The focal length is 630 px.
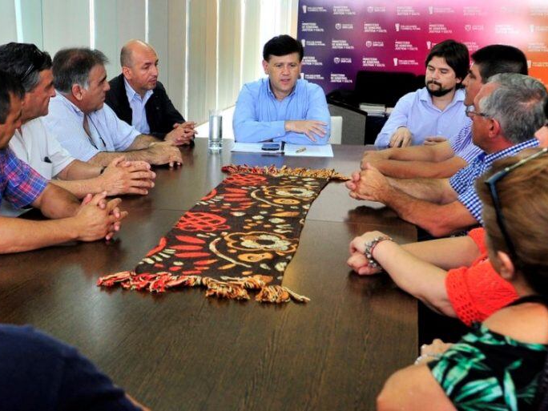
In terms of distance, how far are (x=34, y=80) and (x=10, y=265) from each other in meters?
1.07

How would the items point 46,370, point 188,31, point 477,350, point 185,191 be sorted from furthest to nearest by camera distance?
1. point 188,31
2. point 185,191
3. point 477,350
4. point 46,370

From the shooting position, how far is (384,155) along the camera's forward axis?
330cm

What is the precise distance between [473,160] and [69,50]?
81.4 inches

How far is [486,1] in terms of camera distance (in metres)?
8.98

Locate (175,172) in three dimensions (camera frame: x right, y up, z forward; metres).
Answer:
(-0.46, 0.15, 2.92)

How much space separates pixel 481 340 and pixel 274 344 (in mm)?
476

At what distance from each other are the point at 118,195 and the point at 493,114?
1.43m

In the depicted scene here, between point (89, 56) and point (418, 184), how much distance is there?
5.88 ft

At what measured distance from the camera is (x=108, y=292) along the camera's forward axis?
1.50 metres

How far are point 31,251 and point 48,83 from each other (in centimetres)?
99

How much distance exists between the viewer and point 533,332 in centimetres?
87

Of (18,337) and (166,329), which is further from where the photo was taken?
(166,329)

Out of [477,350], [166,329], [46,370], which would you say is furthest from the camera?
[166,329]

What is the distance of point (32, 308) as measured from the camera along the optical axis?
1.39 metres

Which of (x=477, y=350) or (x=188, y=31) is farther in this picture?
(x=188, y=31)

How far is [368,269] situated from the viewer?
5.42ft

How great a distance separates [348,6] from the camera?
916 cm

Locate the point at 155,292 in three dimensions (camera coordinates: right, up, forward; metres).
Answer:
(-0.28, -0.21, 1.50)

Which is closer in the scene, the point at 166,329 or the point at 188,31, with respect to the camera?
the point at 166,329

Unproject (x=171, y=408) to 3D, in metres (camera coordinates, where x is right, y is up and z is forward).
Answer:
(-0.17, -0.34, 1.03)

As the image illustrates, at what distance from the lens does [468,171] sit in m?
2.50

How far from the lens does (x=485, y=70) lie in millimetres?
3263
